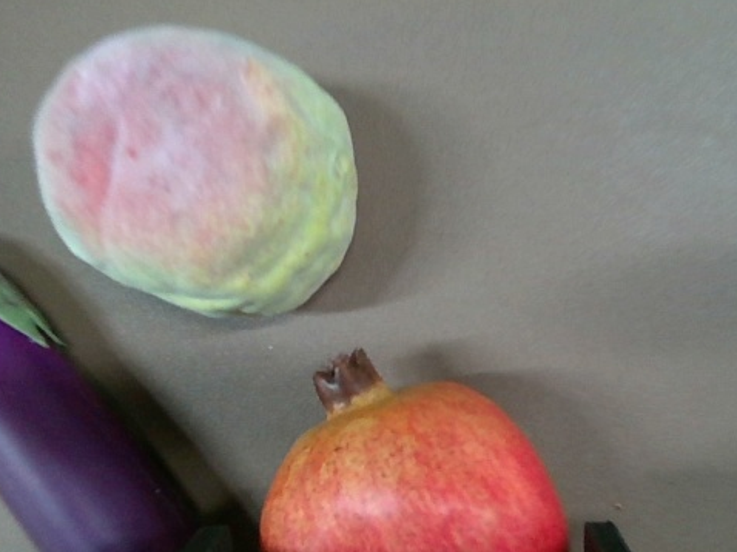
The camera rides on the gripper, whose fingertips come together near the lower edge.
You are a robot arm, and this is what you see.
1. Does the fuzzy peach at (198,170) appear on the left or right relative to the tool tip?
Left.
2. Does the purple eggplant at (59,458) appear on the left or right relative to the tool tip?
Left.
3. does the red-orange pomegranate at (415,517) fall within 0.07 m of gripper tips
yes
